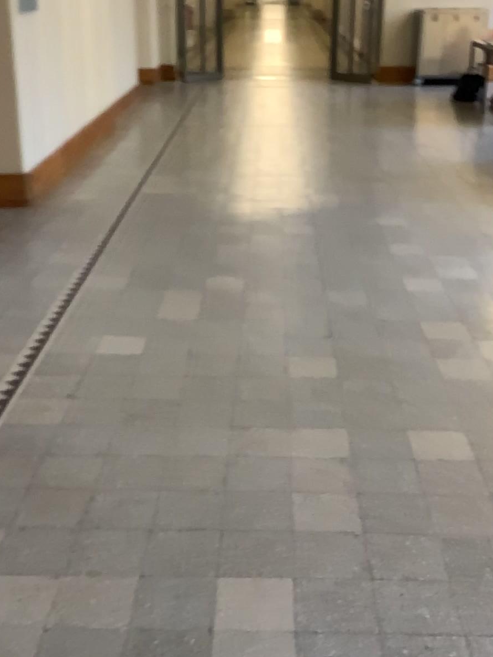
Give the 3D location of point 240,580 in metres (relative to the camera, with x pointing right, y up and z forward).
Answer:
(-0.02, -0.65, 2.36)

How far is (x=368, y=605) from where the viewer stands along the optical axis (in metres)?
2.27

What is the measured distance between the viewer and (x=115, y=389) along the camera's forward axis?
3.38 meters

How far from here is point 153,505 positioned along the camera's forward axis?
2.68 m

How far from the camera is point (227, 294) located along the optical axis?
14.1ft

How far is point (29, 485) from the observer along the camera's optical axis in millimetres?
2770

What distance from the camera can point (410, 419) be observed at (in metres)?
3.18

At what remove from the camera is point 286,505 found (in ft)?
8.78

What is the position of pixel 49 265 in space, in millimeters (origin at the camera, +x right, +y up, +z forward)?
(-1034, 332, 4670)

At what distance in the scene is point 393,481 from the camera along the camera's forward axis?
2.80 m

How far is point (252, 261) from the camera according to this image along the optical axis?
4.72m

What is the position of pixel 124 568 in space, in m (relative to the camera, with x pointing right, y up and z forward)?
(-0.32, -0.63, 2.41)

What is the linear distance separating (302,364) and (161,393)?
1.96 feet
